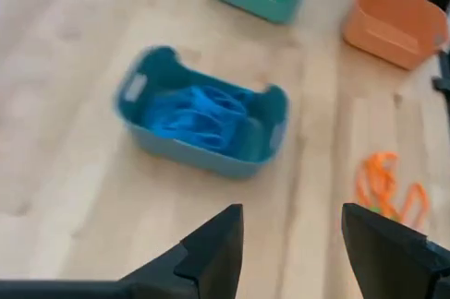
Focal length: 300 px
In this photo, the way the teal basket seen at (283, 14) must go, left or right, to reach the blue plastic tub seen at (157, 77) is left.
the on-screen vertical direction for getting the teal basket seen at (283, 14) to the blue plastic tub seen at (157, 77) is down
